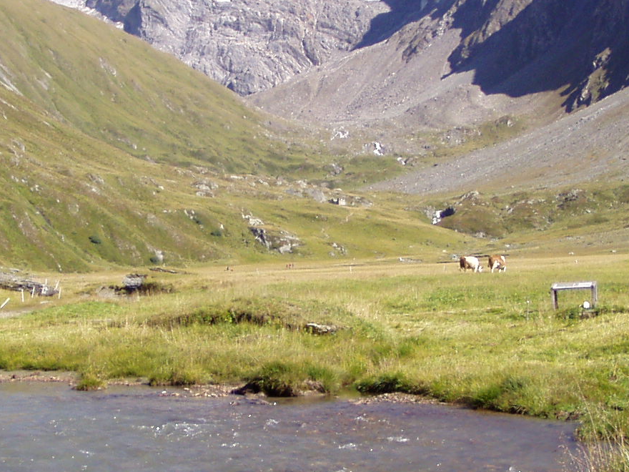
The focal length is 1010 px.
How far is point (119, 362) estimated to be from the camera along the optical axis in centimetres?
3535

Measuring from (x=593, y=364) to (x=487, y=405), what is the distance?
3.88 metres

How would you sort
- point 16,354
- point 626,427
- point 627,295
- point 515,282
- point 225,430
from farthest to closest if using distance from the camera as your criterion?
point 515,282 > point 627,295 > point 16,354 > point 225,430 > point 626,427

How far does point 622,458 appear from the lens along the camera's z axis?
14424 millimetres

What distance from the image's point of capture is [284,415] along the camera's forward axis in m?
27.2

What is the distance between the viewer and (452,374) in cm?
3006

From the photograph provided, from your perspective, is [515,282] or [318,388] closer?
[318,388]

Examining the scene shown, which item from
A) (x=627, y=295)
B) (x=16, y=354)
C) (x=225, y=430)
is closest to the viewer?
(x=225, y=430)

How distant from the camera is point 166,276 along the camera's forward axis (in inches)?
2829

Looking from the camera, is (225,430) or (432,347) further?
(432,347)

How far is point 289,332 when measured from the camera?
3761 centimetres

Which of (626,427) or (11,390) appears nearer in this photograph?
(626,427)

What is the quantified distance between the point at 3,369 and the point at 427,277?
37.8m

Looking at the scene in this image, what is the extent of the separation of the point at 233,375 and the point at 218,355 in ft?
5.09

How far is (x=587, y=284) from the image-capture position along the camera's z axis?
41806 millimetres

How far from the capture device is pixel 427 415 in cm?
2672

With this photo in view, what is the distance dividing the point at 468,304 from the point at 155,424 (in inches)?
1002

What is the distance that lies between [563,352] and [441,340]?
5.15 metres

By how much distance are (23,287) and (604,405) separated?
2156 inches

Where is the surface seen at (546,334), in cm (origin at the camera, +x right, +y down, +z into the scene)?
(793, 338, 3571)

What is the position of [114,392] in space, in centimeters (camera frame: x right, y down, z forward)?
(-639, 499, 3174)

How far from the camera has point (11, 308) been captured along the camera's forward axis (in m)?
59.5

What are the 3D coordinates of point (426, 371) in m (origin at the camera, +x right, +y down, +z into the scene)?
(3.32, 4.08, 30.96)
